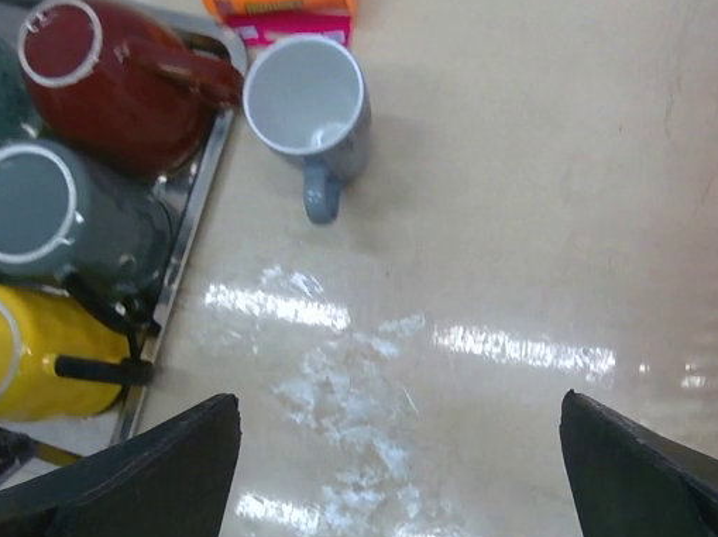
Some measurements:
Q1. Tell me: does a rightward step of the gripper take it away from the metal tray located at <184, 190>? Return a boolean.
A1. True

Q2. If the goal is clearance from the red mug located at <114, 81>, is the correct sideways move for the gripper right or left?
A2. Right

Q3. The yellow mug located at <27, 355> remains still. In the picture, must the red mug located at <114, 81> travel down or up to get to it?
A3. Down

